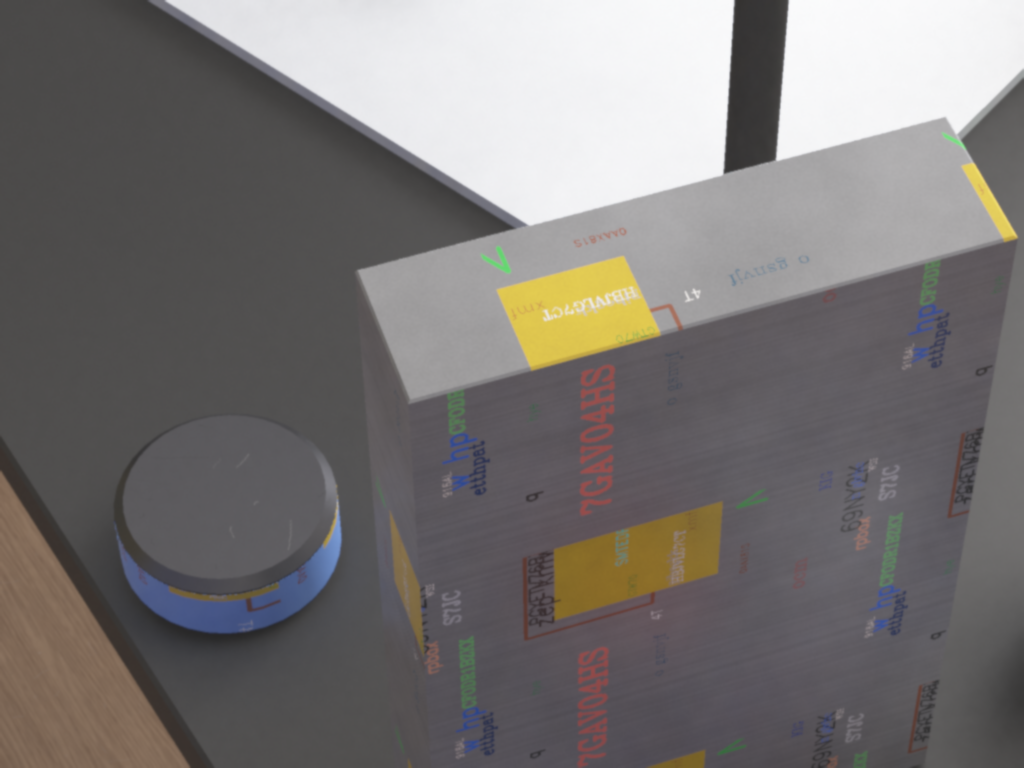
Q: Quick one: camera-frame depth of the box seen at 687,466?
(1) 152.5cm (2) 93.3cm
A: 2
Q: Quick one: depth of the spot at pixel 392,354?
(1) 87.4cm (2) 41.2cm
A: 1
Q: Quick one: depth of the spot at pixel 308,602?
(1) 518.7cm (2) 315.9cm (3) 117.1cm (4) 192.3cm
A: 3
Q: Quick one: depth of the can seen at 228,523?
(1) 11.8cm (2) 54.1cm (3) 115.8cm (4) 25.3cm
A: 3
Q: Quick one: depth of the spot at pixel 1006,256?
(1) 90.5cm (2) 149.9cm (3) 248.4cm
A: 1
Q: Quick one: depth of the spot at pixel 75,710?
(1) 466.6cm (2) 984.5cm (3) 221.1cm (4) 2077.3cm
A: 3
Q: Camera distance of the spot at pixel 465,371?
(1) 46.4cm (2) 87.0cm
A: 2
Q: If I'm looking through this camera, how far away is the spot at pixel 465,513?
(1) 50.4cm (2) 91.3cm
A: 2
